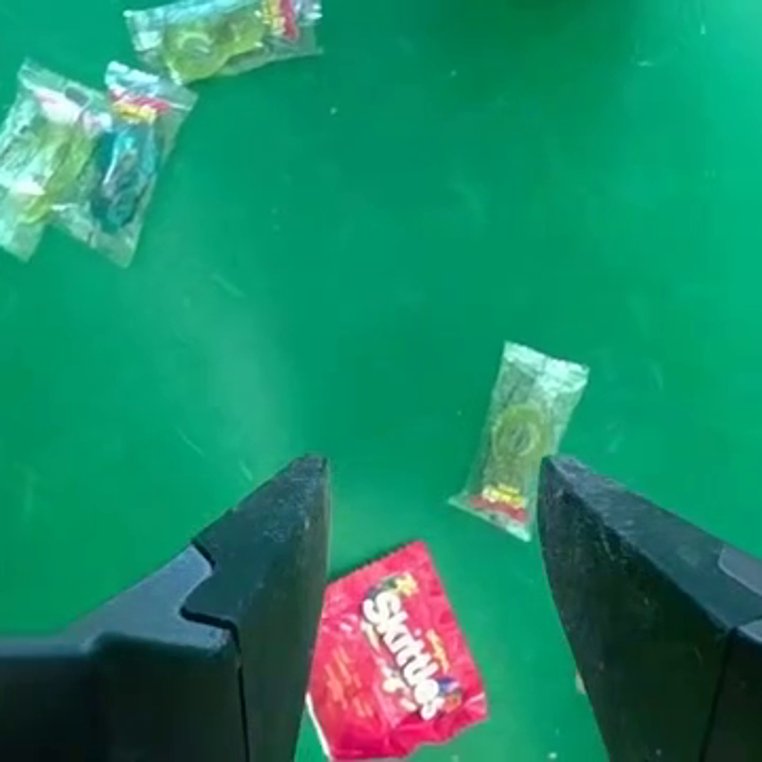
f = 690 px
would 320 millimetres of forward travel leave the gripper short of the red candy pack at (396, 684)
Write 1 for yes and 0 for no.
0
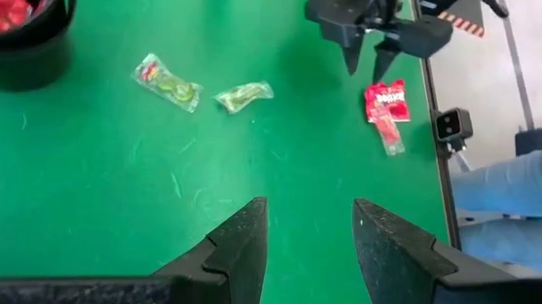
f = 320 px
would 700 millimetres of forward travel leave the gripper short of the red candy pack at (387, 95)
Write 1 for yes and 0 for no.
0
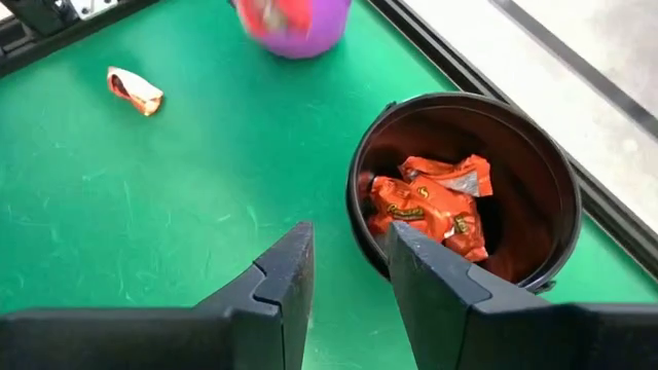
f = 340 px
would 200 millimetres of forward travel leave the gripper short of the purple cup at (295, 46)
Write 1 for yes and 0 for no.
1
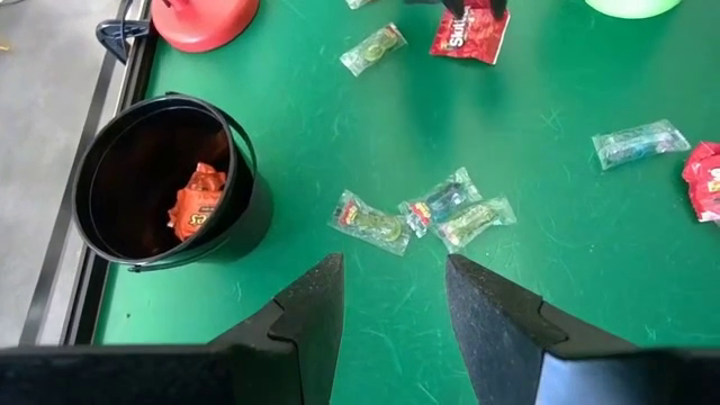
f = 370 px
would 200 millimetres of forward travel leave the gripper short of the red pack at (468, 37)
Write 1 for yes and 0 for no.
1
